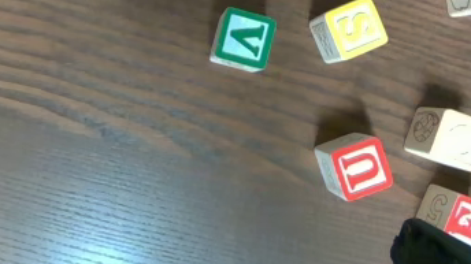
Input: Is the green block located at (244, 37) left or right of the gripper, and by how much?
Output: From here, 40 mm right.
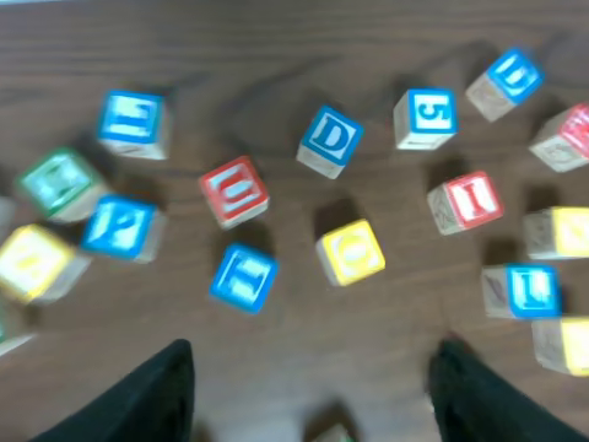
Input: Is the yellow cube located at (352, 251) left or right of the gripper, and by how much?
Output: From here, 26 mm right.
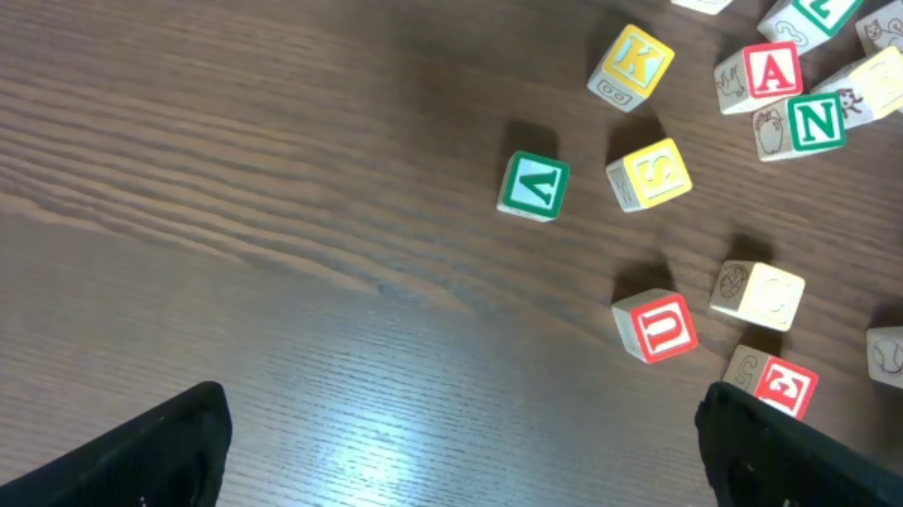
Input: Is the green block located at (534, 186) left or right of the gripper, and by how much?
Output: From here, 40 mm right.
